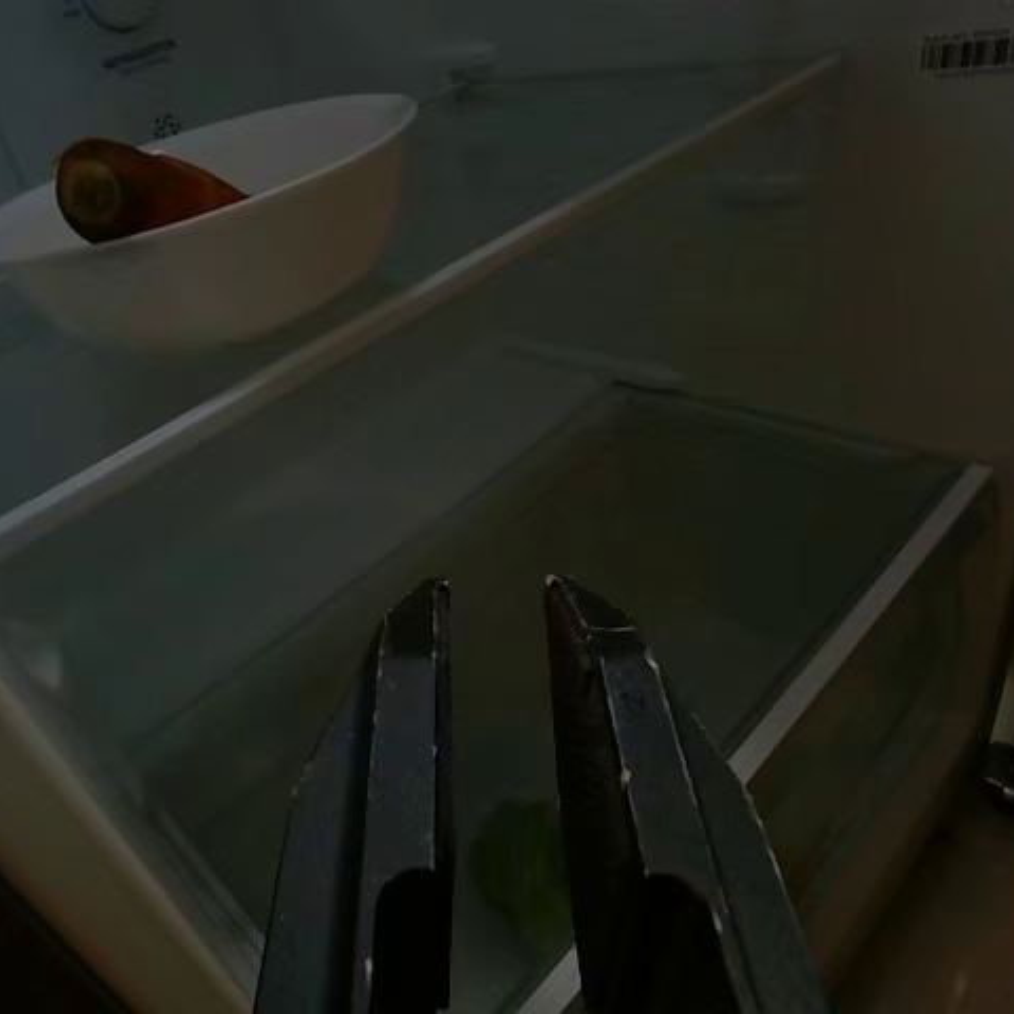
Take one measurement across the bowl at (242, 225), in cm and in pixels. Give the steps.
Real size ≈ 12.6 cm
Opposite edges: (33, 304), (399, 167)
Size in the image = √((399 - 33)² + (304 - 167)²) = 391 px
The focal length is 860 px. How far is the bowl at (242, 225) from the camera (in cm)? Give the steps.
Distance = focal length × real size / size in the image = 860 × 12.6 / 391 = 27.7 cm
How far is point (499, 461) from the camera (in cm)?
60.9
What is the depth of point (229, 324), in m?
0.271
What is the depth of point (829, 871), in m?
0.541
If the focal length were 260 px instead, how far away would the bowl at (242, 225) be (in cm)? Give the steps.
Distance = focal length × real size / size in the image = 260 × 12.6 / 391 = 8.4 cm
